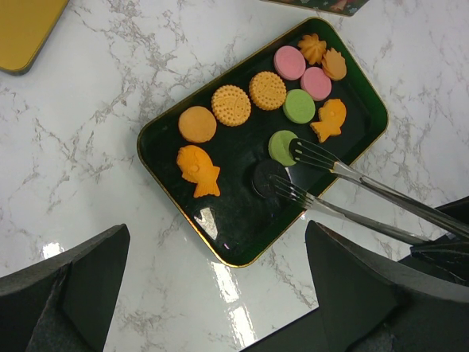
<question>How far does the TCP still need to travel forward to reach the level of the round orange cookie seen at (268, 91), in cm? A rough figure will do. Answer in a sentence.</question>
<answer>Looking down the gripper's axis, the fingertips are behind the round orange cookie seen at (268, 91) by 25 cm.</answer>
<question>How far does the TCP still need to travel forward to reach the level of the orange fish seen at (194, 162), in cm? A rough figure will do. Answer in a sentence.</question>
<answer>Looking down the gripper's axis, the fingertips are behind the orange fish seen at (194, 162) by 15 cm.</answer>
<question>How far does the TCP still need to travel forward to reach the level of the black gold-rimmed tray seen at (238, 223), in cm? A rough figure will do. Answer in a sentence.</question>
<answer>Looking down the gripper's axis, the fingertips are behind the black gold-rimmed tray by 12 cm.</answer>
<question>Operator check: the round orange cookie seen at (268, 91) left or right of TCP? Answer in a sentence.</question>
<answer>Compared with the jaws, the round orange cookie seen at (268, 91) is off to the right.</answer>
